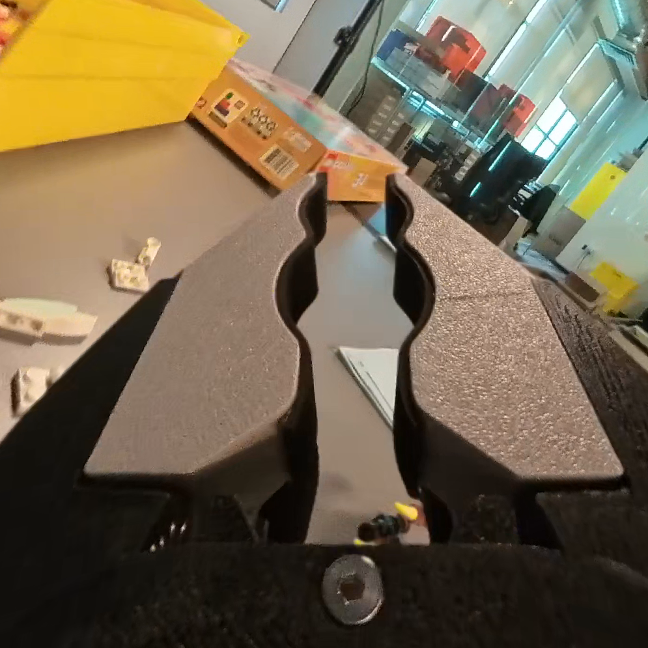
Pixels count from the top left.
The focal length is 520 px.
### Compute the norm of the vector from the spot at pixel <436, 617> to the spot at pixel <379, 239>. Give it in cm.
51.9 cm

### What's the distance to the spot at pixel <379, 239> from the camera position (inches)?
21.9 in

